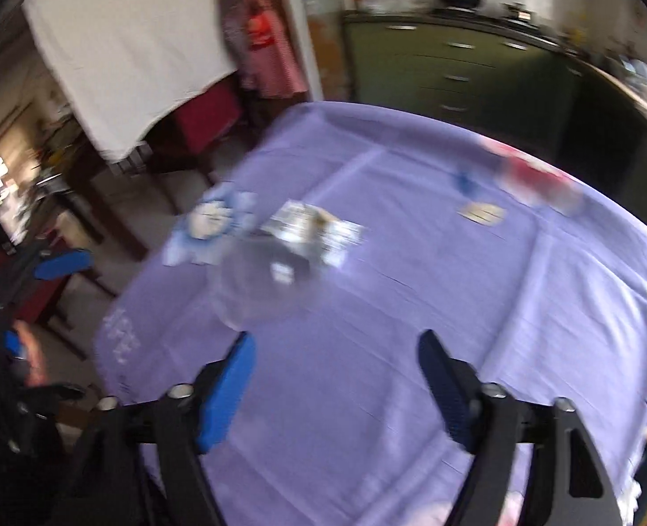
From the camera's viewpoint, the closer of the spot at (99,301) and the spot at (554,360) is the spot at (554,360).
The spot at (530,77) and the spot at (132,224) sit about 2755 mm from each other.
From the lens, the spot at (132,224) is about 1635 mm away.
Along the camera's viewing axis, the spot at (401,201) is 280 mm out.
The z-distance from the camera to the spot at (530,77) is 921 mm.
Comparing how far the spot at (470,417) and the spot at (336,206) are from the camera, the farther is the spot at (336,206).
A straight line from the spot at (554,360) to the spot at (99,301) would be 1878 mm long.
